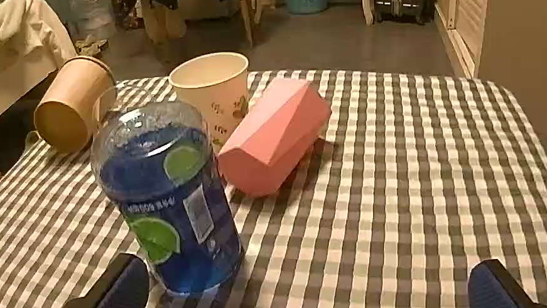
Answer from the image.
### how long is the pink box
107 millimetres.

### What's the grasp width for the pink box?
55 millimetres.

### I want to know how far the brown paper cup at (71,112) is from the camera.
355 millimetres.

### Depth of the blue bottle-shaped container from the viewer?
185 millimetres.

